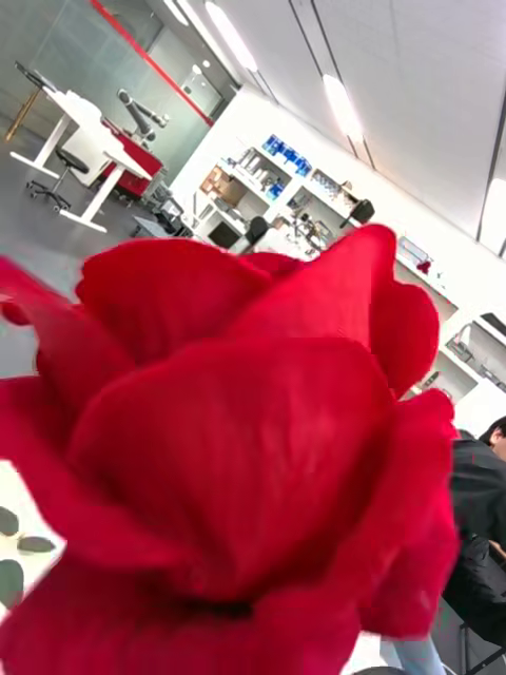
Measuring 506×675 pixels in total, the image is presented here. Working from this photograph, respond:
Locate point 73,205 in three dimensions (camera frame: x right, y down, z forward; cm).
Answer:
(-190.3, -142.5, 441.0)

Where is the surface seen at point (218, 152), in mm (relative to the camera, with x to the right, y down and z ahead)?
(-439, -2546, 5650)

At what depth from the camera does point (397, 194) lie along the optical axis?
523.1 centimetres

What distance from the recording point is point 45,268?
3.043m

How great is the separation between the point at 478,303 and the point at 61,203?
4805 millimetres

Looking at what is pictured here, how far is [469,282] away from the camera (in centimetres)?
496.9

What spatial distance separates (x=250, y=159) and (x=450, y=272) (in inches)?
116.43

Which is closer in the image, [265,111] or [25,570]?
[25,570]

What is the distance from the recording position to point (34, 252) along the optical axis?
3.102m

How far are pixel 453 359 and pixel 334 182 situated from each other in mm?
2654

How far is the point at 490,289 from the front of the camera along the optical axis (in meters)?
4.899

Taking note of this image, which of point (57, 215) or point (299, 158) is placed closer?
point (57, 215)

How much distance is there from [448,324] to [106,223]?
13.853ft

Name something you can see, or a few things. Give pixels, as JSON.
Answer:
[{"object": "red flower", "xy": [241, 443]}]

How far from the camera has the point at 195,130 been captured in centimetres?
567.5

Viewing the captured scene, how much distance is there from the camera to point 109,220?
4881 mm

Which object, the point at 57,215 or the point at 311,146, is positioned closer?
the point at 57,215

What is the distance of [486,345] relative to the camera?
4.780 metres
